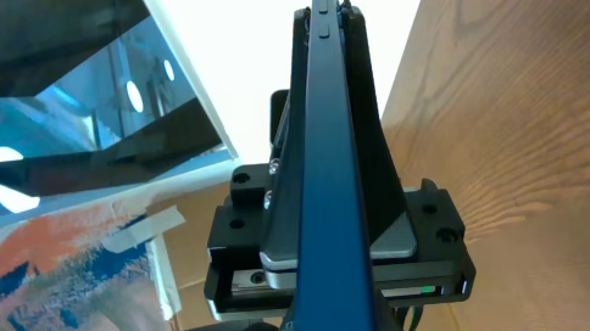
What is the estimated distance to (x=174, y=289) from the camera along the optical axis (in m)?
0.937

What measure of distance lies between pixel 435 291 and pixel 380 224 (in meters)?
0.039

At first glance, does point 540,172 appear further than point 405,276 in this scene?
Yes

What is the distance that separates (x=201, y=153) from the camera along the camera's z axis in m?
0.993

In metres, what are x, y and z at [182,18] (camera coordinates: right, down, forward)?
(-0.155, -0.204, 0.568)

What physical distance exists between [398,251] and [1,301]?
3.538ft

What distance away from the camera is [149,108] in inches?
31.32

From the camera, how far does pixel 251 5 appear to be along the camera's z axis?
565 millimetres

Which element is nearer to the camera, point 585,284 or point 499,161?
point 585,284

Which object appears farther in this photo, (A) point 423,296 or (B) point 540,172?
(B) point 540,172

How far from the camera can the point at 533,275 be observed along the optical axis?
1.645 feet

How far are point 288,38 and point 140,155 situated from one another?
1.639 feet

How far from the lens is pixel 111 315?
2.992 feet

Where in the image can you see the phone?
(330, 177)

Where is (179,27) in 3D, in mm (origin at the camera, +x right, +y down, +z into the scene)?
(-162, -196, 580)

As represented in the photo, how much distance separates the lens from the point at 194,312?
912 mm

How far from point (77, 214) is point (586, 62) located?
41.67 inches

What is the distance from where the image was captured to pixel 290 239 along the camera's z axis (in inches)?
4.80
